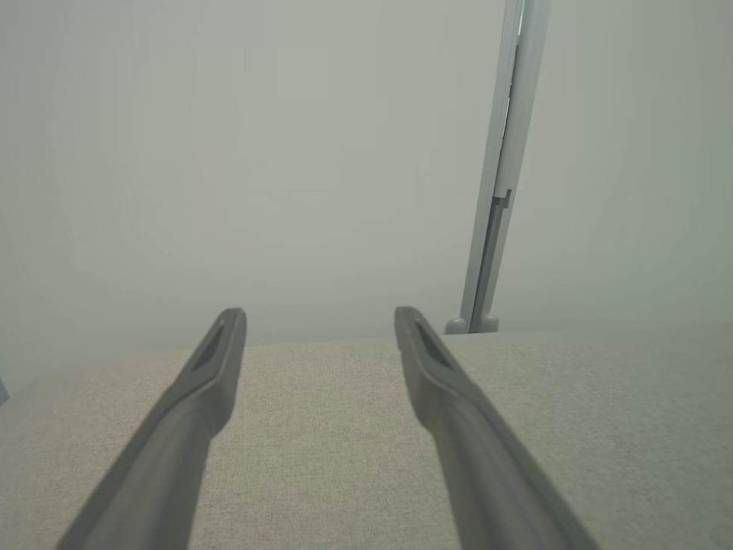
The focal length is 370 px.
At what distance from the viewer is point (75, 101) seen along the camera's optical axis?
51.5 centimetres

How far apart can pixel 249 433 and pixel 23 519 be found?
0.543 ft

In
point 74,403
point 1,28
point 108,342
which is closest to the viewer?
point 74,403

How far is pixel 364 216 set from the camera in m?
0.687

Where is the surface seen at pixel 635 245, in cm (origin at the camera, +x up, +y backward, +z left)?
(6.1, -82.6, -56.2)

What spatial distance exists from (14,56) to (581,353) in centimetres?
86.2

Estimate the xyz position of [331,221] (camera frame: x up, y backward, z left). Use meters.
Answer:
(0.096, -0.676, 0.063)

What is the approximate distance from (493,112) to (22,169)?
30.85 inches

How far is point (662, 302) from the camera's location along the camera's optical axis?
0.896 metres

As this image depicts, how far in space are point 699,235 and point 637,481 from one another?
0.800 meters

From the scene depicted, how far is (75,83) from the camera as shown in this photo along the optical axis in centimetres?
50.7

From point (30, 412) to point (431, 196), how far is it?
65.3 cm

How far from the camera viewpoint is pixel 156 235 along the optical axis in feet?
2.006

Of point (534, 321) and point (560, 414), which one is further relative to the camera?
point (534, 321)

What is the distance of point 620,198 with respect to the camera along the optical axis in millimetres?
780

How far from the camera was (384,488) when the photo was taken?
0.261 metres

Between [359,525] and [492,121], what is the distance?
0.663m

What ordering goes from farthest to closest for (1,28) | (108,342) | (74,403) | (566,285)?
(566,285) > (108,342) > (1,28) > (74,403)

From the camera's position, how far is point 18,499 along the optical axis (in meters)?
0.231

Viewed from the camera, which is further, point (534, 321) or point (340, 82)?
point (534, 321)

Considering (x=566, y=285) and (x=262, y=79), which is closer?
(x=262, y=79)

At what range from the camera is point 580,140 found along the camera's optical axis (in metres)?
0.725

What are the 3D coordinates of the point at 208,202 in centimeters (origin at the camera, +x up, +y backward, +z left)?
(12.4, -61.4, 26.8)
